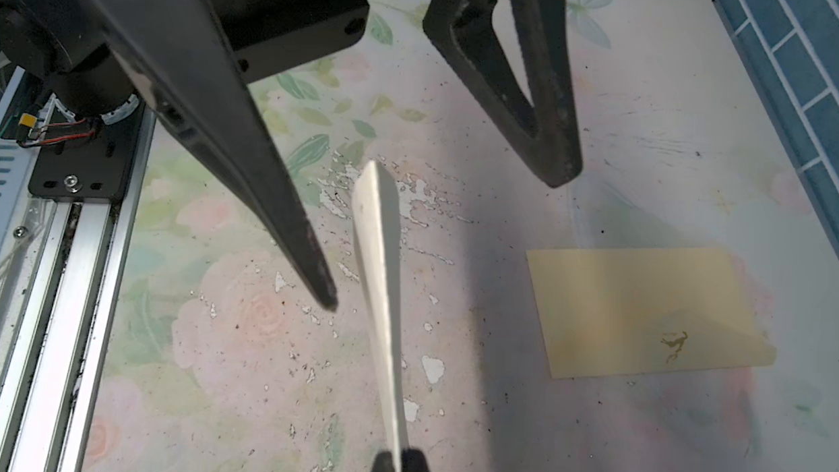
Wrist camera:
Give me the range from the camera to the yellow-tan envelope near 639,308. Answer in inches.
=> 16.8
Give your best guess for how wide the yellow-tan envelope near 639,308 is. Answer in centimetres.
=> 11.3
